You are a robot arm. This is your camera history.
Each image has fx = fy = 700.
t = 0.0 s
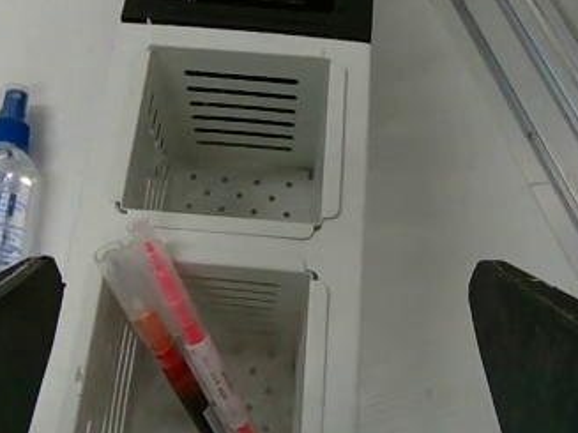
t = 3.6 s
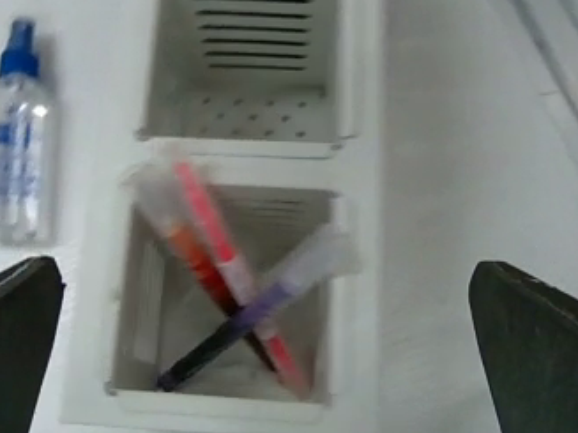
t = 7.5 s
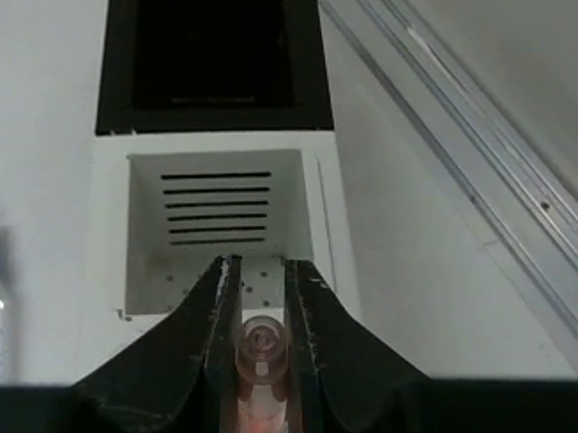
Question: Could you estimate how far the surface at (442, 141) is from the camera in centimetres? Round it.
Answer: 49 centimeters

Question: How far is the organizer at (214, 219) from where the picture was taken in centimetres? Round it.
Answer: 35 centimeters

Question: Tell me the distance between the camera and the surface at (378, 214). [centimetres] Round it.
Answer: 44 centimeters

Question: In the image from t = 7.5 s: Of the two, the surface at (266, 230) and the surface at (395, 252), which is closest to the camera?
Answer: the surface at (266, 230)

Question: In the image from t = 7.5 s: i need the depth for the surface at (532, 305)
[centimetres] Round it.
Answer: 43 centimeters

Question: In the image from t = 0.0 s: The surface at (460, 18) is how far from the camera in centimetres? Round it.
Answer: 47 centimeters

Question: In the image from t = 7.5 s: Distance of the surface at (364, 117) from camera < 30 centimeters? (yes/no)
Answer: no

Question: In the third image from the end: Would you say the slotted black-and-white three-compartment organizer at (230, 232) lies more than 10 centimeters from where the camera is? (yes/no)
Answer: yes

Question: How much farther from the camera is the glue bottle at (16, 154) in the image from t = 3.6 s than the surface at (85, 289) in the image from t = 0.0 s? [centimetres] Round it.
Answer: 13 centimeters

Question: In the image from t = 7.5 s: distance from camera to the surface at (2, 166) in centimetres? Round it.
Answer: 44 centimeters

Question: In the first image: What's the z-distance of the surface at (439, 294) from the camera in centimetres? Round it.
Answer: 38 centimeters

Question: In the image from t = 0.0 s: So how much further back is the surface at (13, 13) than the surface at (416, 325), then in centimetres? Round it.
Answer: 7 centimeters

